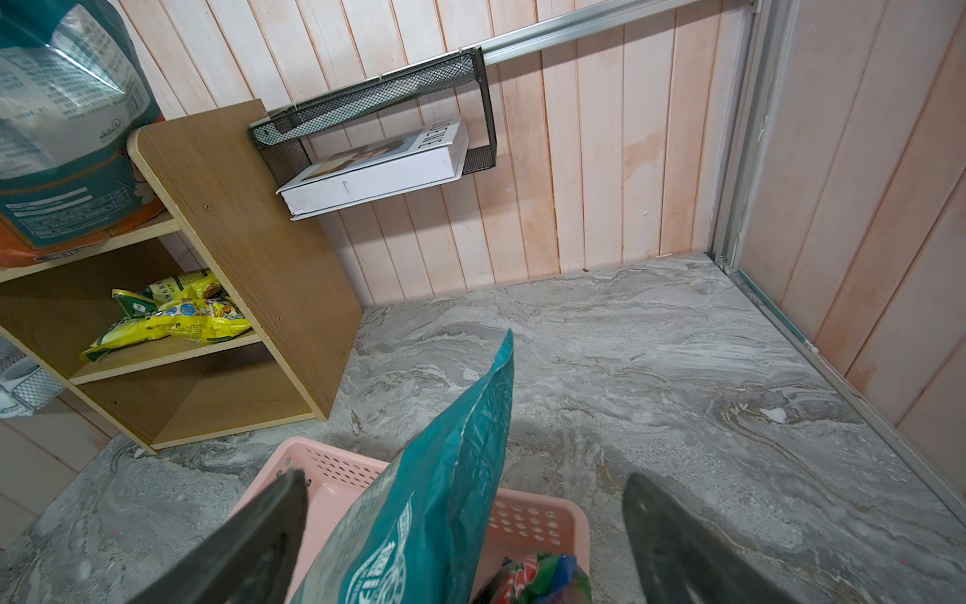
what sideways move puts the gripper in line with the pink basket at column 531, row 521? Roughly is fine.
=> right: 0.06 m
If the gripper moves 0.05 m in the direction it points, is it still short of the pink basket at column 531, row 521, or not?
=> yes
